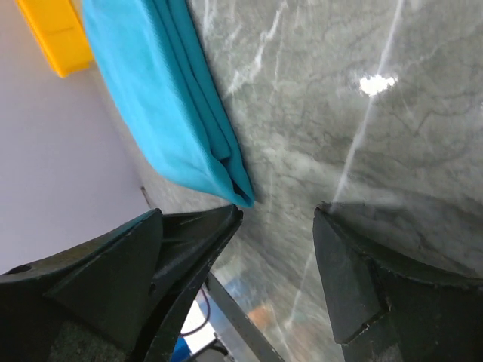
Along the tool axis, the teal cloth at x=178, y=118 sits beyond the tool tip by 7 centimetres.
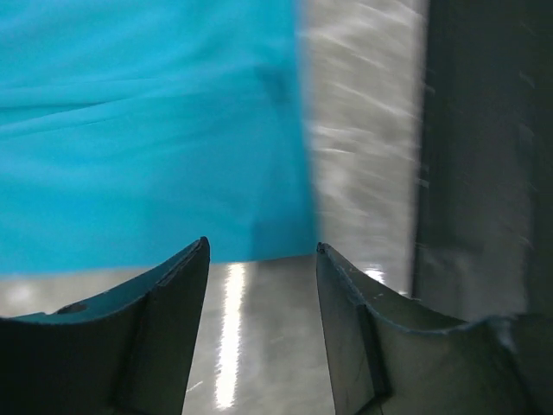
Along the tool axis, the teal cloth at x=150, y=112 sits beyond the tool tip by 12 centimetres.
